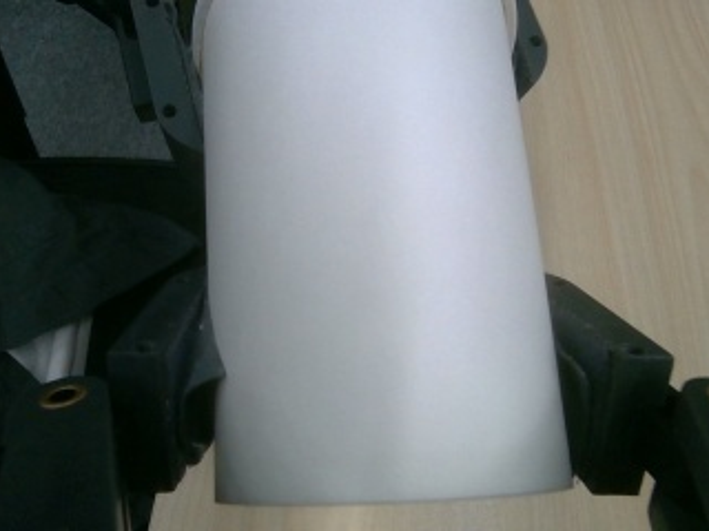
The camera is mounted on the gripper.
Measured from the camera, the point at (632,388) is 2.7 inches away.
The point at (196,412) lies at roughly 2.7 inches from the camera.
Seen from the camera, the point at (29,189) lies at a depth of 12.9 inches.
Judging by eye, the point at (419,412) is 2.5 inches from the camera.
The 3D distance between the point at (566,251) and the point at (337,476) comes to 8.1 inches.
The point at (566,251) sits 9.4 inches from the camera.
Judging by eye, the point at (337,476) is 2.5 inches from the camera.
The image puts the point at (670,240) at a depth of 9.8 inches.
